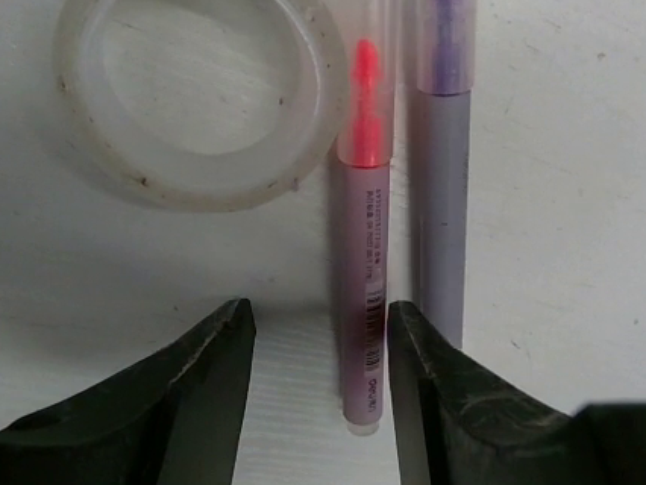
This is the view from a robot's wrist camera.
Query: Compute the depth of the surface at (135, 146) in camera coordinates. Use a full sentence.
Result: Looking through the camera, the surface at (135, 146) is about 12.2 centimetres away.
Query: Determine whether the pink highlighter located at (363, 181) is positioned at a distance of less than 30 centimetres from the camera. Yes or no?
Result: yes
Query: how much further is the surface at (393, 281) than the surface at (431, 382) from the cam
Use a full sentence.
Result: Along the optical axis, the surface at (393, 281) is offset behind the surface at (431, 382) by 6.6 centimetres.
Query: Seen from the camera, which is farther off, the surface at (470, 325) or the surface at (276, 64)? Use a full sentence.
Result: Seen from the camera, of the surface at (470, 325) and the surface at (276, 64) the further one is the surface at (470, 325).
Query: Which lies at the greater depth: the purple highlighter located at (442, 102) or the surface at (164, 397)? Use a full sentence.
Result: Of the pair the purple highlighter located at (442, 102) and the surface at (164, 397), the one farther out is the purple highlighter located at (442, 102).
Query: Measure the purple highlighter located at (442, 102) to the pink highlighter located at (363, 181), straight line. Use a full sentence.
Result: Measured point to point, the purple highlighter located at (442, 102) and the pink highlighter located at (363, 181) are 2.5 centimetres apart.
